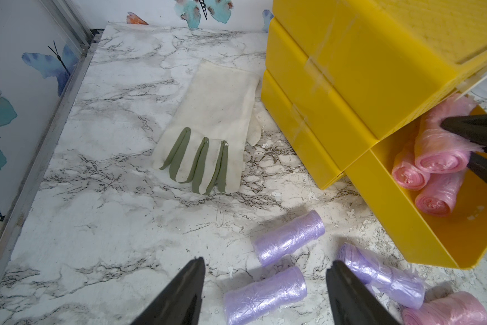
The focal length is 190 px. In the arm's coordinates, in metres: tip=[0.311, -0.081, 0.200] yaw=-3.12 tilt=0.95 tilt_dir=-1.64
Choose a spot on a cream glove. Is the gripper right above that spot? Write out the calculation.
Cream glove: at (213, 126)
Going straight down, the gripper lands at: (247, 266)
Error right in the picture ~ -0.069 m
Error up in the picture ~ 0.207 m
Picture right, in the arm's axes = (cos(yaw), sin(yaw)) = (cos(-3.12), sin(-3.12)) = (-1.000, -0.022)
Picture up, in the arm's axes = (-sin(yaw), cos(yaw)) = (0.022, -1.000)
Move = error right * picture right + error up * picture up = -0.069 * (-1.000, -0.022) + 0.207 * (0.022, -1.000) = (0.074, -0.205) m
Target = tip + move = (0.311, -0.081) + (0.074, -0.205) = (0.385, -0.286) m
Length of the move = sqrt(0.074**2 + (-0.205)**2) = 0.218 m
Lined up (within 0.02 m)? 0.218 >= 0.02, so no
